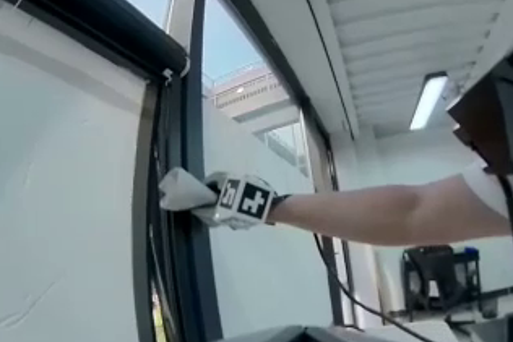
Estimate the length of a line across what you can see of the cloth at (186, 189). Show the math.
Real size ≈ 8.7 cm
Opposite edges: (159, 189), (210, 189)
Apparent size = 210 − 159 = 51 px
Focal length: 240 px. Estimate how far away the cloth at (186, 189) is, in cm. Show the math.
Depth = focal length × real size ÷ apparent size = 240 × 8.7 ÷ 51 = 40.9 cm
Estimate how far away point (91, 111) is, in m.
0.35
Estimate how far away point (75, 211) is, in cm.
31.9
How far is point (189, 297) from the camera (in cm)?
39.6
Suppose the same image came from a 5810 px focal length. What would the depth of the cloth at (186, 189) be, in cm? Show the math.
Depth = focal length × real size ÷ apparent size = 5810 × 8.7 ÷ 51 = 991.1 cm
